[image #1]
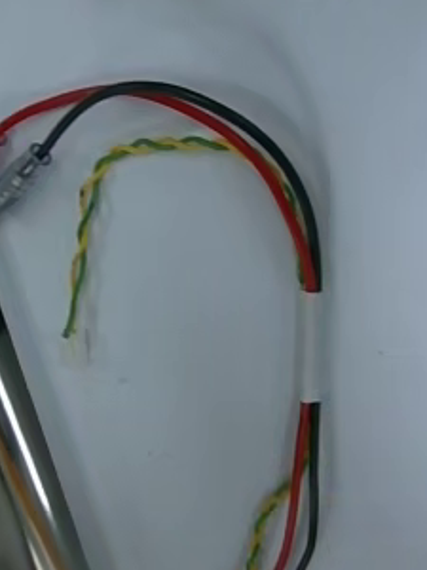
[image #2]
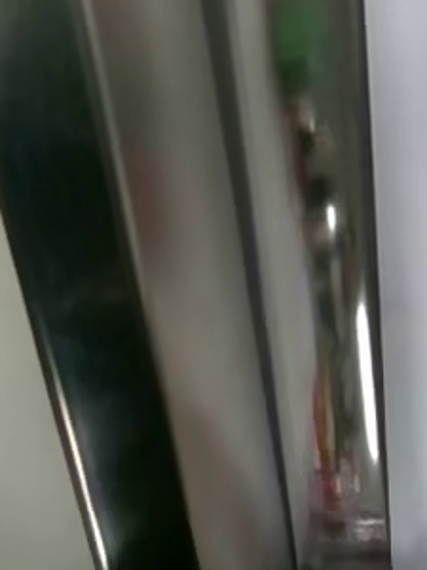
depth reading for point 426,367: 9.2 centimeters.
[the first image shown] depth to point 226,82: 12.8 centimeters.
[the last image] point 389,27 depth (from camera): 7.7 centimeters.
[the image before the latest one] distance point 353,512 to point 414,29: 9.9 centimeters.
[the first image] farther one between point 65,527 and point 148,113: Point 65,527.
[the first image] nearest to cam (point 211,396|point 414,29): Point 414,29.
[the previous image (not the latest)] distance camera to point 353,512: 16.1 centimeters.
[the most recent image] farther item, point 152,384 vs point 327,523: Point 327,523.
